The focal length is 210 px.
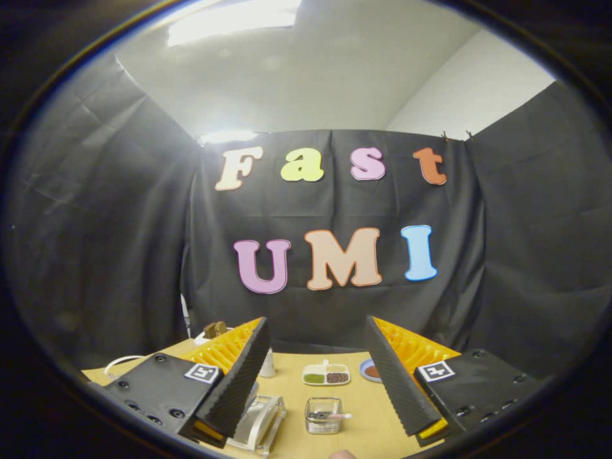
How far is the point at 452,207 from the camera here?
0.913 meters

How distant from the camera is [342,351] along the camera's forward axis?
799 mm

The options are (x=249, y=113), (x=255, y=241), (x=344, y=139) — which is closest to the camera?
(x=255, y=241)

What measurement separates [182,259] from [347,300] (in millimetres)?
914

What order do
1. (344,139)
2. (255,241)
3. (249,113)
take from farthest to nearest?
(249,113) > (344,139) > (255,241)

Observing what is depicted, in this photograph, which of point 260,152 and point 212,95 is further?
point 212,95

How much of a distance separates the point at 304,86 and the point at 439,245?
1.844 meters

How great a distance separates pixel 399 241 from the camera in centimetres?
91.1

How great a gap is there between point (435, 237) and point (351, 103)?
1.731 m

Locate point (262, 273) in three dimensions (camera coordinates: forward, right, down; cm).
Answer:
(95.3, -20.9, 23.8)

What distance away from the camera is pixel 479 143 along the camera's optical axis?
2.792 feet

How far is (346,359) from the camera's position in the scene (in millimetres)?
640

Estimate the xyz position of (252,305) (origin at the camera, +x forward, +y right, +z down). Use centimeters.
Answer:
(91.6, -26.1, 41.4)

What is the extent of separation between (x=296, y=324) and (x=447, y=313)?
0.731 meters

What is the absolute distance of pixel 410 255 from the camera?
2.863 feet

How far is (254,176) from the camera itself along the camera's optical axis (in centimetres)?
111.5

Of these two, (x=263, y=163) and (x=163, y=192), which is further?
(x=263, y=163)

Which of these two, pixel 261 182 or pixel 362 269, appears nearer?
pixel 362 269

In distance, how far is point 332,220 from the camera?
98.2cm

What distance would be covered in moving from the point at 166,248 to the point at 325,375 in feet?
3.238

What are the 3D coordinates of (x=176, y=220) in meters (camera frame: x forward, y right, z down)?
(1.010, -0.732, -0.062)

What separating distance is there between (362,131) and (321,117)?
1.006 metres

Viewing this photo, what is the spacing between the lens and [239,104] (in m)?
1.576
